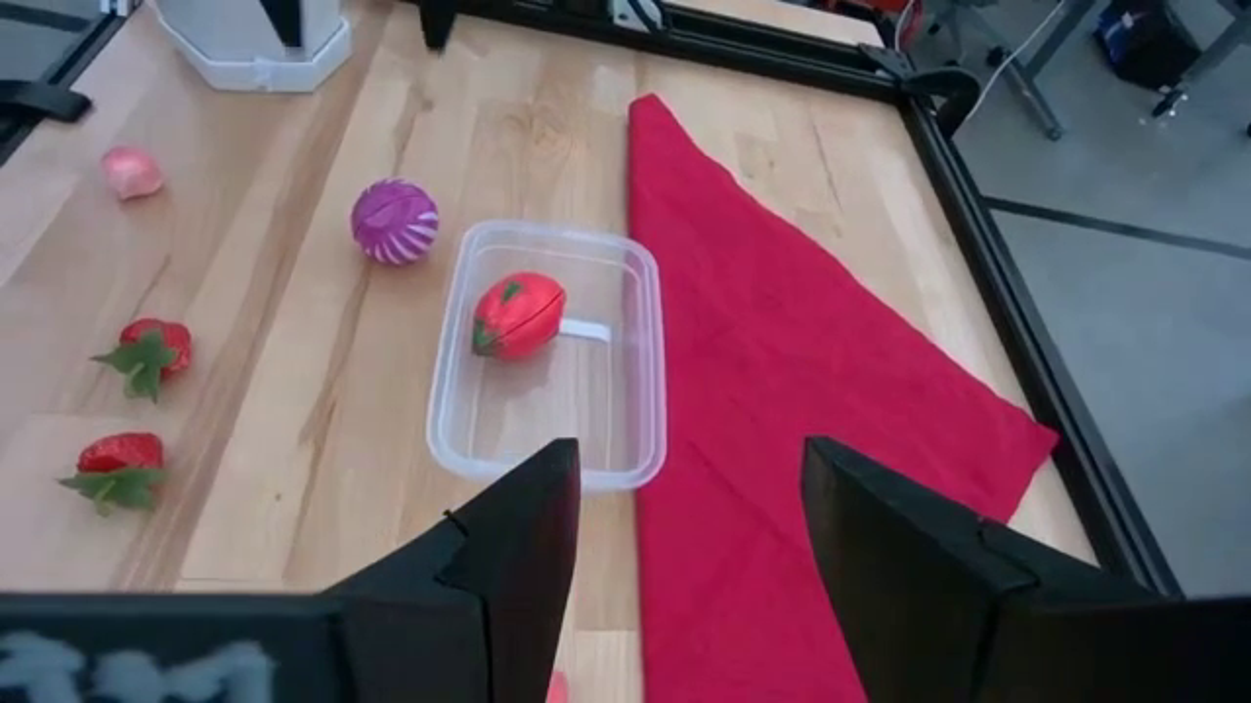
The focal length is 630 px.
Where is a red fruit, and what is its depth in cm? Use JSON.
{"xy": [518, 311], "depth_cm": 36.4}
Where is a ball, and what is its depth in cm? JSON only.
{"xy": [393, 211], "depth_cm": 39.1}
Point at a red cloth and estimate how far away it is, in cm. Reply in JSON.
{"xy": [796, 360], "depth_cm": 45.0}
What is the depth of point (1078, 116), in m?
2.890
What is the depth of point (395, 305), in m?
0.403
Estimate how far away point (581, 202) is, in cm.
49.7
